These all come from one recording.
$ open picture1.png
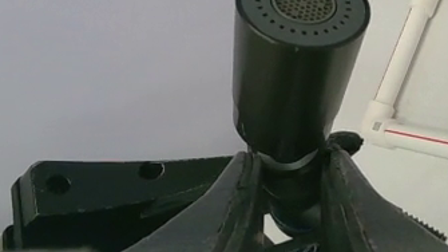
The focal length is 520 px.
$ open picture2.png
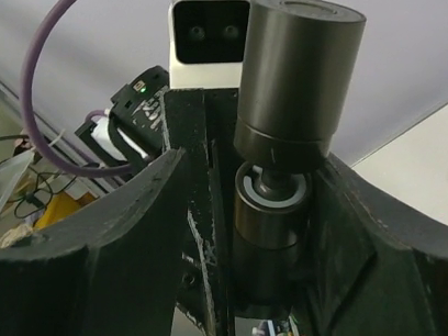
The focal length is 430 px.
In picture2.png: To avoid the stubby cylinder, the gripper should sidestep left.
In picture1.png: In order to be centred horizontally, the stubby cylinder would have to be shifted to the left.
